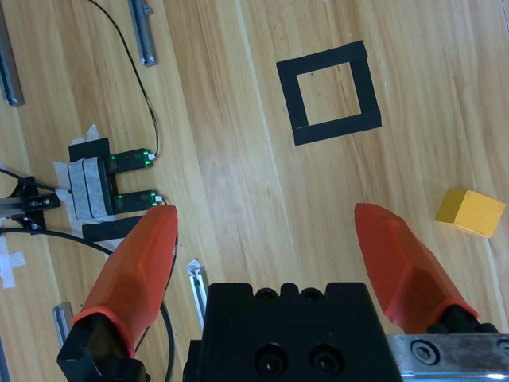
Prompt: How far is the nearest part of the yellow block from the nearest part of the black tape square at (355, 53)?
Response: 10.4 centimetres

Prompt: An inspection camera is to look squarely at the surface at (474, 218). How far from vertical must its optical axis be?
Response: 0°

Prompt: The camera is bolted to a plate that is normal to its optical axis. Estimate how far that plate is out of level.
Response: 6°

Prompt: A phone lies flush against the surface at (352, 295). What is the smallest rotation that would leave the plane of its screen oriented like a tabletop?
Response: 64°

